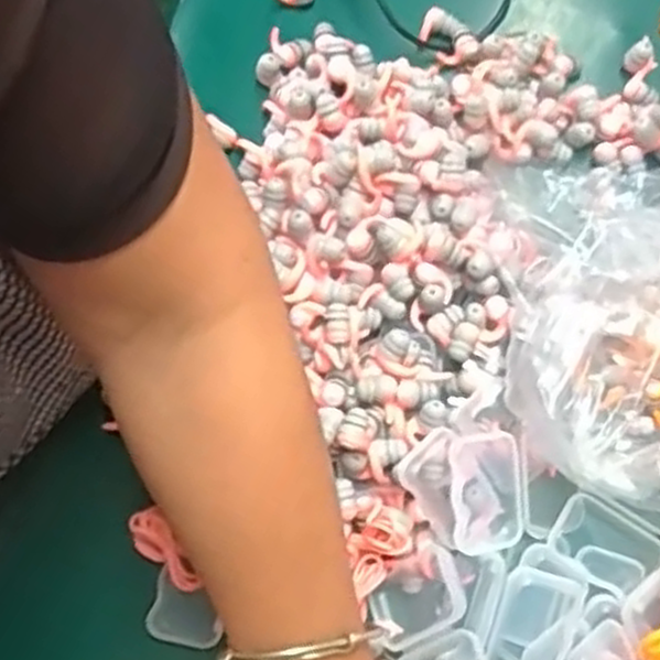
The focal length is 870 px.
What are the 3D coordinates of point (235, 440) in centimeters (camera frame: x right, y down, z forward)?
(-3.2, 3.9, 30.7)

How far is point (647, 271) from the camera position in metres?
0.39

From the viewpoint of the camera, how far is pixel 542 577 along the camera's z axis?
1.251 ft

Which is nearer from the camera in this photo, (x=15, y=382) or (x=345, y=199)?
(x=15, y=382)

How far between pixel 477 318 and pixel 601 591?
14.4cm

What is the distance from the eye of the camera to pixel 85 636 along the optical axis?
0.45m

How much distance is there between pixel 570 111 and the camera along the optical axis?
18.14 inches

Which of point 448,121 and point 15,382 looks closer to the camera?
point 15,382

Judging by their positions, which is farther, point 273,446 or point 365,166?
point 365,166

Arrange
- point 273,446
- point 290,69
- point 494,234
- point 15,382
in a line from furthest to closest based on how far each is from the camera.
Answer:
point 290,69 > point 494,234 > point 15,382 > point 273,446

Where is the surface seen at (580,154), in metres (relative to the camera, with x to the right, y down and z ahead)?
(0.138, -0.096, 0.463)

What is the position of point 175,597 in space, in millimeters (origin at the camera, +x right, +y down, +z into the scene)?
(-74, 130, 430)

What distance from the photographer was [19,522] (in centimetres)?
45.1

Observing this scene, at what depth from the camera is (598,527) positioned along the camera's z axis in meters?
0.42

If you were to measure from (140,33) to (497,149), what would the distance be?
0.26 meters

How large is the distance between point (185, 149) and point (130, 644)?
0.929 feet

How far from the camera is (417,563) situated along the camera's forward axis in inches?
16.30

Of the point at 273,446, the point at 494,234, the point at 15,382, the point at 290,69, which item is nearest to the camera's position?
the point at 273,446

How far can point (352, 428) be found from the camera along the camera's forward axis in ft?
1.30

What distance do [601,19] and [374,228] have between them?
19.8 cm

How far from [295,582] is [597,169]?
270 millimetres

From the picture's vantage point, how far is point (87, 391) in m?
0.46
